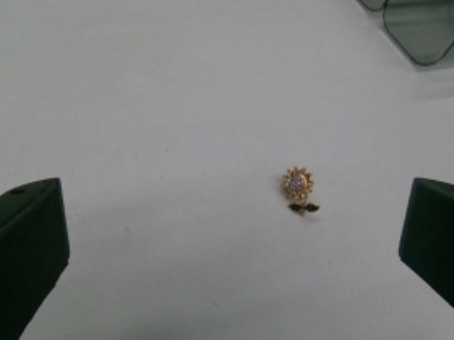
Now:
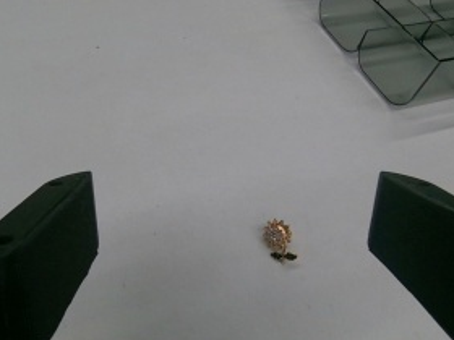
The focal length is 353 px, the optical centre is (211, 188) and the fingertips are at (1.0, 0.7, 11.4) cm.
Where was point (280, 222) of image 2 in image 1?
[301, 170]
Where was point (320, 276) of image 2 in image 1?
[344, 230]
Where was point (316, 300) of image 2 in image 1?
[339, 255]
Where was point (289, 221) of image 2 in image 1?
[311, 169]
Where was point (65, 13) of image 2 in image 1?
out of view
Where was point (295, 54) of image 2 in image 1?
[317, 10]
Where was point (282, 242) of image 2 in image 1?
[303, 191]
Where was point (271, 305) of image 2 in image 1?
[289, 258]
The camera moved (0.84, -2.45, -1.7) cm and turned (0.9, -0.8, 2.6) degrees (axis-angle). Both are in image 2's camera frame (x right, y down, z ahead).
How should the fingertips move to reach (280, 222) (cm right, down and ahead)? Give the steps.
Same point in image 1: (301, 170)
Lens distortion: small
With the camera's turn undone = (301, 170) rotated by (-0.9, 0.8, -2.6) degrees = (305, 171)
Shift in y = 171 - 222 = -51 px
Pixels from centre = 171 - 188 = -17 px
Depth = (focal length * move down - pixels from centre * move ahead) / shift = (353 * (-2.45) - (-17) * (-1.7)) / (-51) = (-864.85 - 28.9) / (-51) = -893.75 / (-51) = 17.5 cm
Right of the camera = (x - centre x) * depth / focal length = (280 - 211) * 17.5 / 353 = 3.4 cm
Down from the camera = (y - centre y) * depth / focal length = (222 - 188) * 17.5 / 353 = 1.7 cm
From the fingertips = (right, down, depth) - fingertips = (3.4, 1.7, 17.5) - (1.0, 0.7, 11.4) = (2.4, 1.0, 6.1) cm
Is that point where the fingertips would close? no
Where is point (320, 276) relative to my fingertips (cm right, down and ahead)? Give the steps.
Same point in image 1: (344, 230)
Lens distortion: small
With the camera's turn undone = (344, 230) rotated by (-0.9, 0.8, -2.6) degrees = (352, 230)
Shift in y = 230 - 276 = -46 px
Pixels from centre = 230 - 188 = 42 px
Depth = (focal length * move down - pixels from centre * move ahead) / shift = (353 * (-2.45) - 42 * (-1.7)) / (-46) = (-864.85 - (-71.4)) / (-46) = -793.45 / (-46) = 17.2 cm
Right of the camera = (x - centre x) * depth / focal length = (320 - 211) * 17.2 / 353 = 5.3 cm
Down from the camera = (y - centre y) * depth / focal length = (276 - 188) * 17.2 / 353 = 4.3 cm
From the fingertips = (right, down, depth) - fingertips = (5.3, 4.3, 17.2) - (1.0, 0.7, 11.4) = (4.3, 3.6, 5.8) cm
Is that point where the fingertips would close? no
